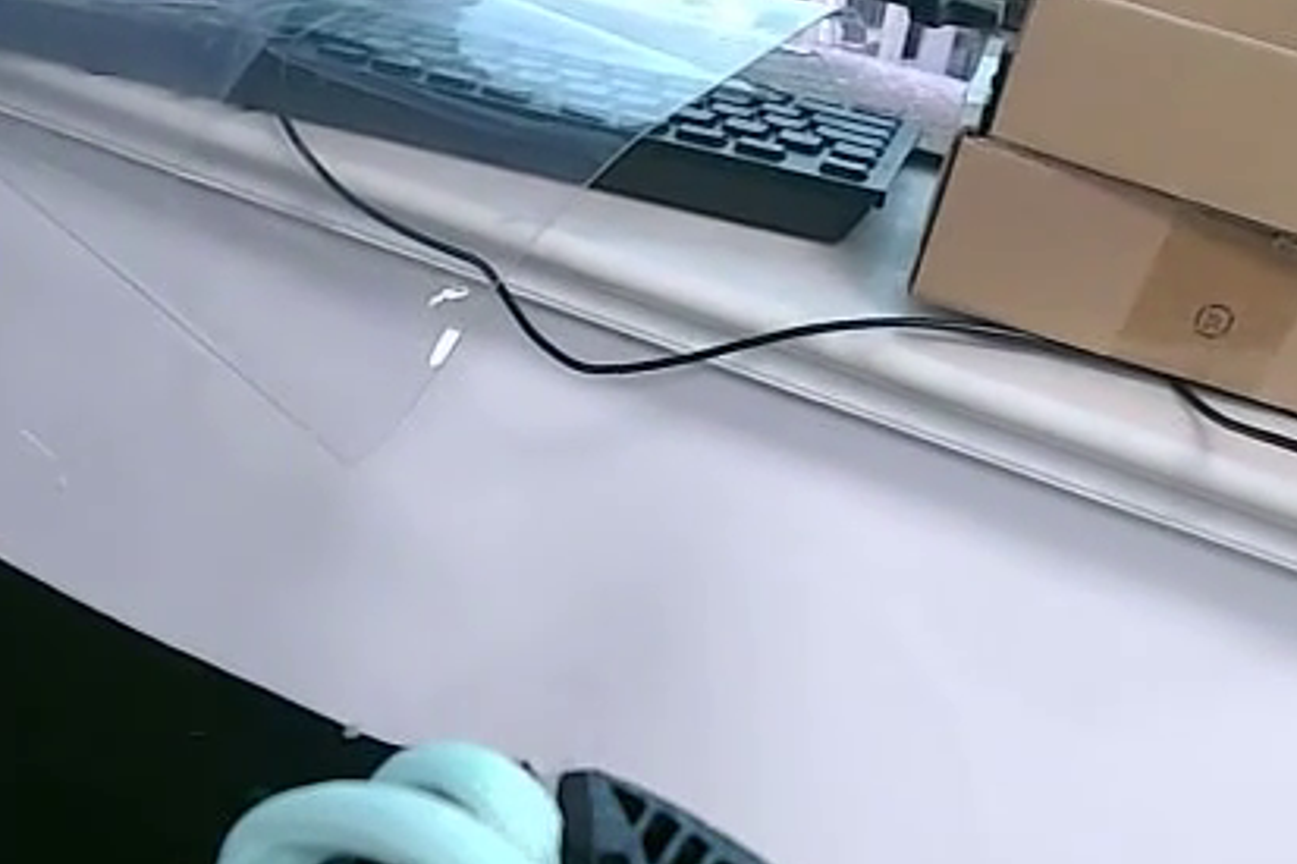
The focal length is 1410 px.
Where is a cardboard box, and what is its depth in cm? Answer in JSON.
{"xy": [1081, 259], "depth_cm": 37.4}
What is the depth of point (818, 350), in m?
0.404
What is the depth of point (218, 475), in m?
0.558
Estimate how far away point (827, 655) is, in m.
0.478
